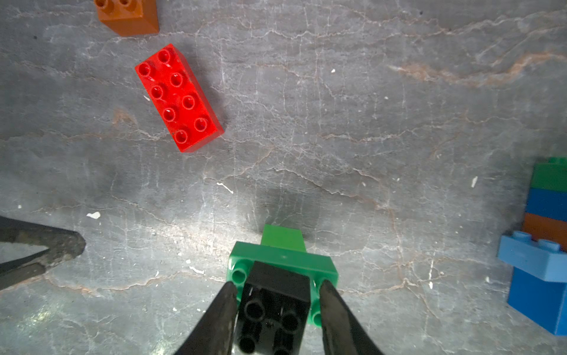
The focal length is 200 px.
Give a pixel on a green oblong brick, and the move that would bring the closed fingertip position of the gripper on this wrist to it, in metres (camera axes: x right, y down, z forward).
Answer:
(282,255), offset (0.002, -0.008, 0.021)

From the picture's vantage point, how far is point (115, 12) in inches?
5.38

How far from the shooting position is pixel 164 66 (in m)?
0.140

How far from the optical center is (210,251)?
6.82 inches

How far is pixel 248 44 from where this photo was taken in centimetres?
15.5

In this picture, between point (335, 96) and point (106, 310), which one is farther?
point (106, 310)

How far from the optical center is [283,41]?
0.155 metres

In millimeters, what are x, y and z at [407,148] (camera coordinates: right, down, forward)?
(106, -22, 162)

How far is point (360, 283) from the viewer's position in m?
0.175

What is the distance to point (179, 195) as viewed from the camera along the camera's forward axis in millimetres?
168

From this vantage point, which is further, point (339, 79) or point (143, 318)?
point (143, 318)

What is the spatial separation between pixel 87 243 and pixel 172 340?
0.365 feet

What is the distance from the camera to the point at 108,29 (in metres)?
0.156

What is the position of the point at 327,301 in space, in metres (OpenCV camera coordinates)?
(0.021, 0.048, 0.082)

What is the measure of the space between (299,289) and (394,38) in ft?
0.588

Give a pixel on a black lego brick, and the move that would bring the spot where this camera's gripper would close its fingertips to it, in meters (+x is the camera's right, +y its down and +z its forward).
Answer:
(276,301), offset (-0.001, 0.002, -0.006)

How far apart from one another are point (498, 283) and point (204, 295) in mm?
259

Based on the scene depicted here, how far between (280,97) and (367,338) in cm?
14.7

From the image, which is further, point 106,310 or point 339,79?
point 106,310
